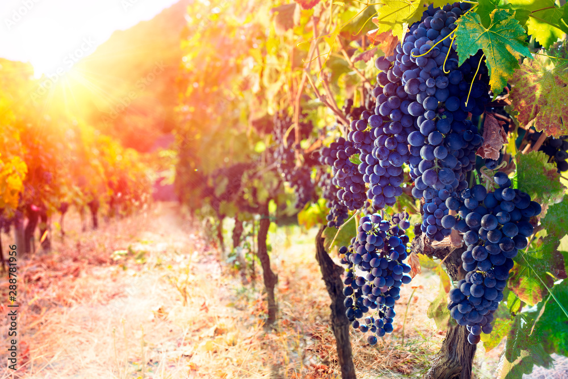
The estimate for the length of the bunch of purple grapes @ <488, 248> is 0.214m.
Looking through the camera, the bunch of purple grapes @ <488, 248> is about 0.502m away.
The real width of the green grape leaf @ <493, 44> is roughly 0.085m.
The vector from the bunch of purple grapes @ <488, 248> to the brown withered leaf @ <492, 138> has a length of 0.143m.
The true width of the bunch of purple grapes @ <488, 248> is 0.104m.
